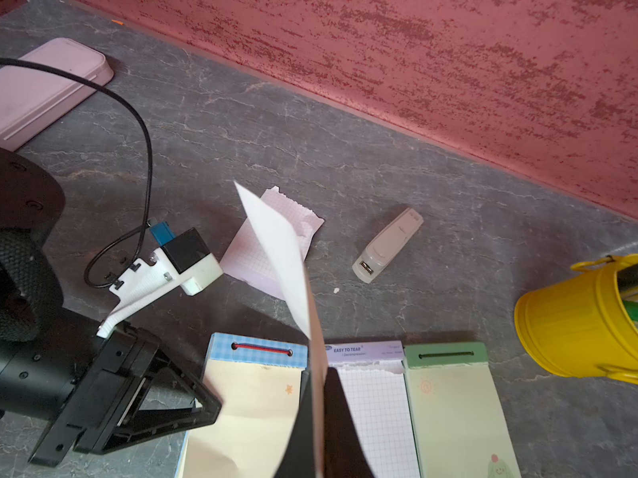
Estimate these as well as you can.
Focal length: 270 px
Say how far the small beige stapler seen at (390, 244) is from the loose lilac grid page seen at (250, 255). About 162 millimeters.
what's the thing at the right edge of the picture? a yellow bucket-shaped container
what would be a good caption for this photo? a black robot gripper over a grey surface scattered with stationery, beside a worn red wall.
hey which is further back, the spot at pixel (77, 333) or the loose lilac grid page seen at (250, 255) My answer is the loose lilac grid page seen at (250, 255).
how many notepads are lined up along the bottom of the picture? there are three notepads.
